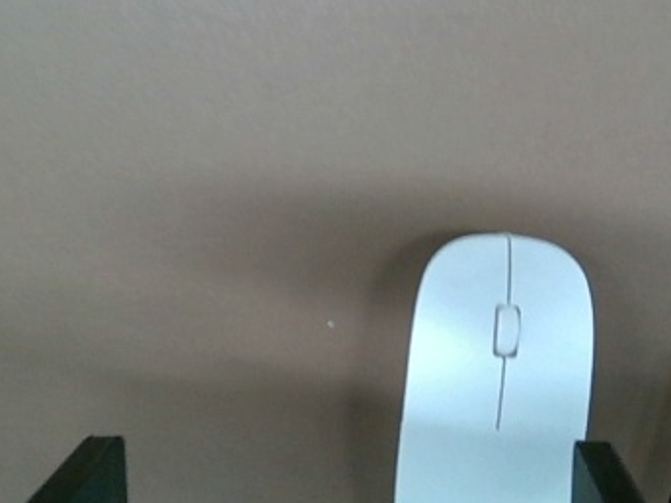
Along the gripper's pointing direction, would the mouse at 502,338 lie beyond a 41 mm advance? yep
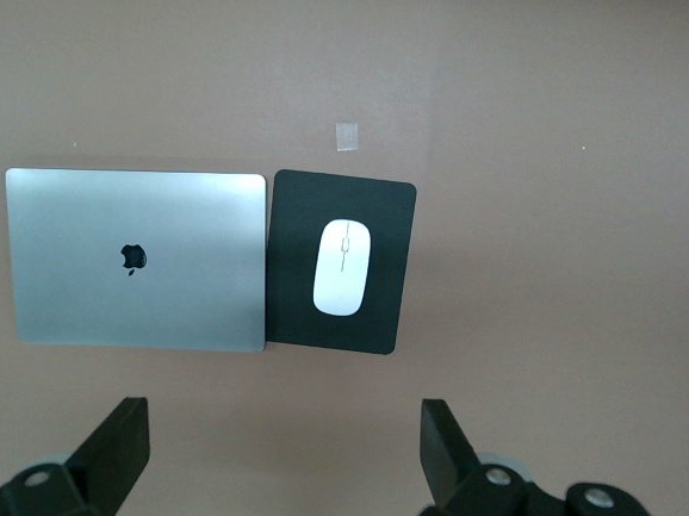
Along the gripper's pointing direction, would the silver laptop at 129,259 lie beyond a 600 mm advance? nope
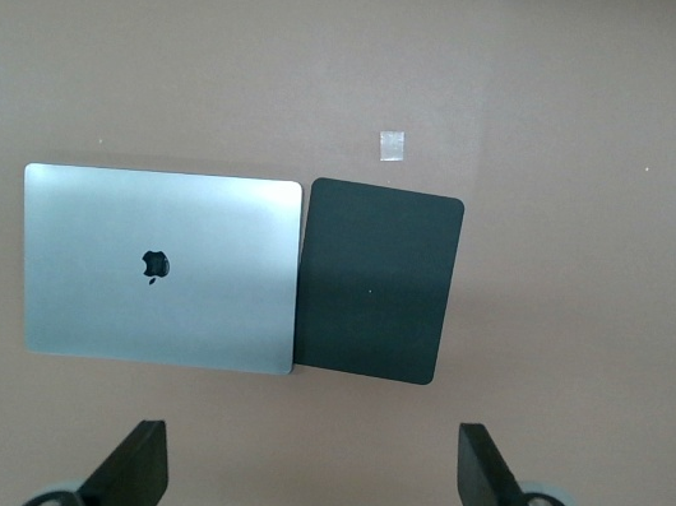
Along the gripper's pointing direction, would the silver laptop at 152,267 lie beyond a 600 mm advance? nope
